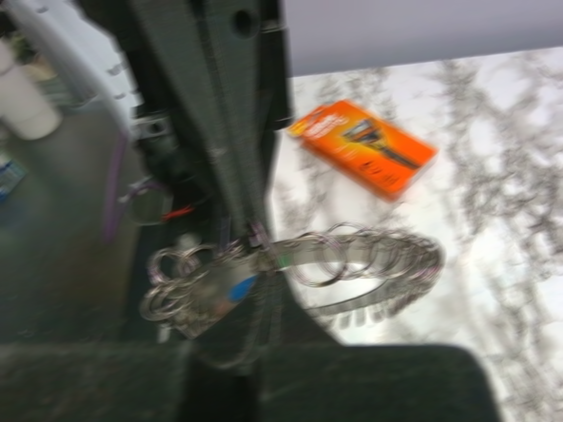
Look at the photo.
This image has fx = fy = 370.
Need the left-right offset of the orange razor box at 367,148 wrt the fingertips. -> Right 12 cm.
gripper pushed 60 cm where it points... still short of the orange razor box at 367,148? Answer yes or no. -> No.
